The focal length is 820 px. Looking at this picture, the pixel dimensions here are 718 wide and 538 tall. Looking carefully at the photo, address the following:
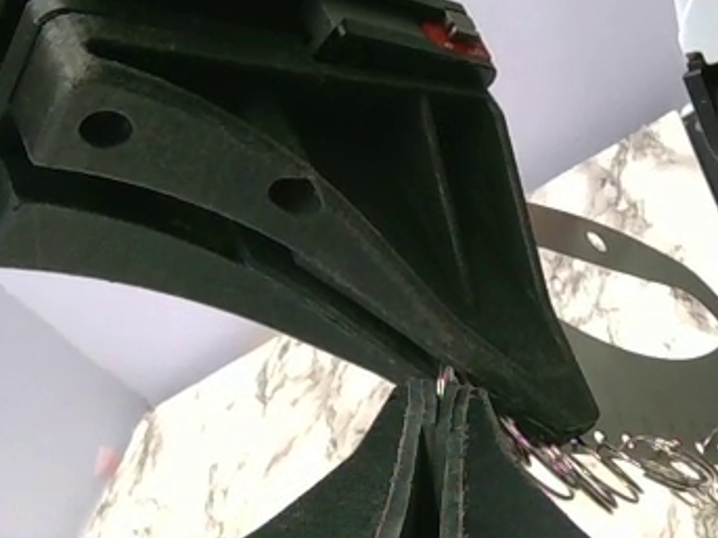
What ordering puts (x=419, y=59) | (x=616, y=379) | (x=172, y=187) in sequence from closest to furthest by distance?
(x=172, y=187), (x=419, y=59), (x=616, y=379)

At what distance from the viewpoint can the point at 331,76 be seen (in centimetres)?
15.9

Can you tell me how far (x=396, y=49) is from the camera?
16.8 centimetres

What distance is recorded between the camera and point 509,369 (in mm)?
167

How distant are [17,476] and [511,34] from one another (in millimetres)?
657

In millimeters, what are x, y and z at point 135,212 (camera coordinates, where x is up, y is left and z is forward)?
(10, 39, 154)

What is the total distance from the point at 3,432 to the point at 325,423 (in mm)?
377

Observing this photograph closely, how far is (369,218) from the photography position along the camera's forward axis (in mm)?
164

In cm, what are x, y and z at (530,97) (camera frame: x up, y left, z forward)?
(16.0, -16.0, 75.7)

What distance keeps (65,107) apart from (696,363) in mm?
432

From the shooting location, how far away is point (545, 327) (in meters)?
0.18

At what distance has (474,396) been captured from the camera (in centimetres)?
13.5

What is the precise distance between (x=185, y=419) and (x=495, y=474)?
875 millimetres

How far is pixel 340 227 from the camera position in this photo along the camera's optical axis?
15.3 centimetres

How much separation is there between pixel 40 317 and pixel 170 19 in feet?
3.02

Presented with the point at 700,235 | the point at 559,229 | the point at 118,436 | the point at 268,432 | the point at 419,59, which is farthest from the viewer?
the point at 118,436

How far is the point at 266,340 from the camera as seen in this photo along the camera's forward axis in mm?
976

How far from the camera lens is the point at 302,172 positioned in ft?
0.48

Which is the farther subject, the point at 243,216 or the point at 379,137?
the point at 379,137

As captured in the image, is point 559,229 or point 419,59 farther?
point 559,229

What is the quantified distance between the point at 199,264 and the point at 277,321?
0.02 m

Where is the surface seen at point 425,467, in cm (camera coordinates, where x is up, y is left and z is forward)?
(-2.5, -0.9, 10.4)
